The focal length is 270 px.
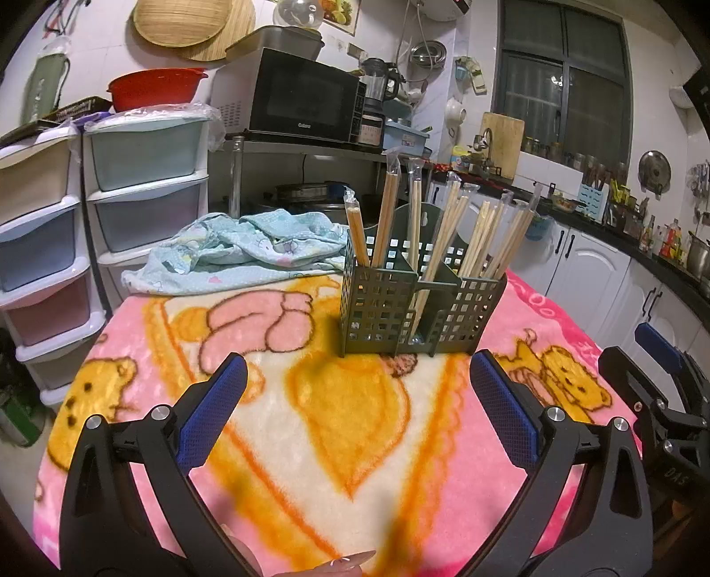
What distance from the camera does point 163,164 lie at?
49.4cm

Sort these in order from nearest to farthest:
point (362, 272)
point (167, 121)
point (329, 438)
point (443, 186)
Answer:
point (329, 438) → point (362, 272) → point (167, 121) → point (443, 186)

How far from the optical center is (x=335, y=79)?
0.706 metres

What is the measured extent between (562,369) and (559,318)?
5.75 inches

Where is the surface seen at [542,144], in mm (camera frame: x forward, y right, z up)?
(1418, 1334, 980)

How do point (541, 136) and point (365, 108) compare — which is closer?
point (365, 108)

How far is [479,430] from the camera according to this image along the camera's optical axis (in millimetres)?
215

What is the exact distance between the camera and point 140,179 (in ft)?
1.517

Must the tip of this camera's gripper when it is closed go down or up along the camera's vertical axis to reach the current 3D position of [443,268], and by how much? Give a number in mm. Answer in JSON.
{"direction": "up", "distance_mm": 50}

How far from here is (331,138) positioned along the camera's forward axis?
32.04 inches

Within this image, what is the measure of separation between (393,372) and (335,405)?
0.078 m

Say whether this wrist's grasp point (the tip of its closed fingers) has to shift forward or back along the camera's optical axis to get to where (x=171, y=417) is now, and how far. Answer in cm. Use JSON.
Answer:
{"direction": "back", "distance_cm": 7.2}

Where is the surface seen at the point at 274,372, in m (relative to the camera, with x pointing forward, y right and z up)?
(0.254, -0.080, -0.089)

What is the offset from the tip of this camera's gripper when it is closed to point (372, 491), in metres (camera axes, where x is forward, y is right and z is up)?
(0.028, 0.013, -0.119)

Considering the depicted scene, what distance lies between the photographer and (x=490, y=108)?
5.043 feet

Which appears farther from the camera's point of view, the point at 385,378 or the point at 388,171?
the point at 385,378

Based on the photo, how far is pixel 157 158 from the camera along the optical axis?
47.1cm

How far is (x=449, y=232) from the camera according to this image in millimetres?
307

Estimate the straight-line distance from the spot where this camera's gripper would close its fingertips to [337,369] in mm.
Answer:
153

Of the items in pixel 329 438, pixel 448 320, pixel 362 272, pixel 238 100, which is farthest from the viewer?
pixel 238 100

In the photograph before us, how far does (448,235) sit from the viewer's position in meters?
0.307

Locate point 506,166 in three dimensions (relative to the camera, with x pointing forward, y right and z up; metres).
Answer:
(1.587, 1.065, 0.814)

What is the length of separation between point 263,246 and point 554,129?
2155 millimetres

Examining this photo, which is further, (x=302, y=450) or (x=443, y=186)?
(x=443, y=186)

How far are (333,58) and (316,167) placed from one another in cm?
60.4

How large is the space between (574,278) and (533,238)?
1.080ft

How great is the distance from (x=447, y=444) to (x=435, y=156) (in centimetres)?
181.4
